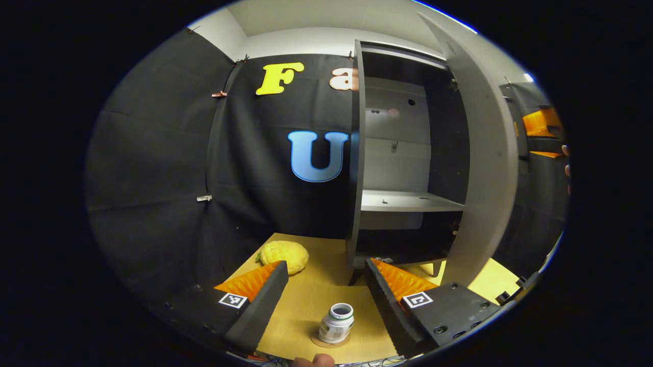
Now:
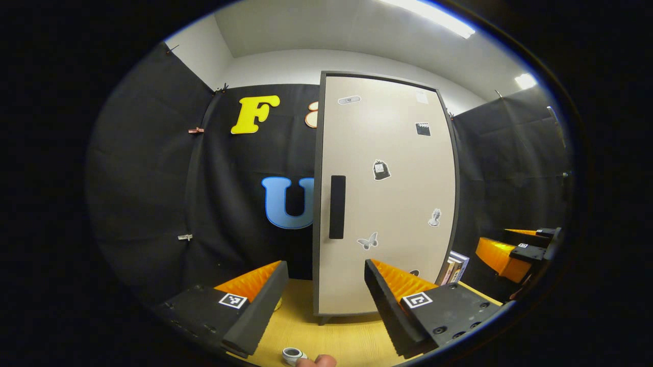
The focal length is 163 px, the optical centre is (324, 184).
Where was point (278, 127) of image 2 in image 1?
[303, 88]
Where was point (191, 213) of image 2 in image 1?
[212, 173]
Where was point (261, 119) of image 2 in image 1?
[286, 82]
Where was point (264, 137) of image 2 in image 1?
[289, 97]
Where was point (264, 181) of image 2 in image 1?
[290, 135]
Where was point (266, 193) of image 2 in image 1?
[291, 147]
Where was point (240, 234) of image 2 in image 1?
[263, 190]
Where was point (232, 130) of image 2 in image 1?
[257, 92]
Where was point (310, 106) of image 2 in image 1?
[333, 71]
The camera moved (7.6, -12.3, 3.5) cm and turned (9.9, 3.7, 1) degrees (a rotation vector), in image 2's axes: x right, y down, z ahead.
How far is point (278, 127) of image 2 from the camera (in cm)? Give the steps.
Same point in image 1: (303, 88)
Lens distortion: too large to triangulate
Depth by eye ≈ 84.5 cm
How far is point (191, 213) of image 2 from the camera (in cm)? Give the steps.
Same point in image 1: (212, 173)
Lens distortion: too large to triangulate
Depth by eye ≈ 70.7 cm
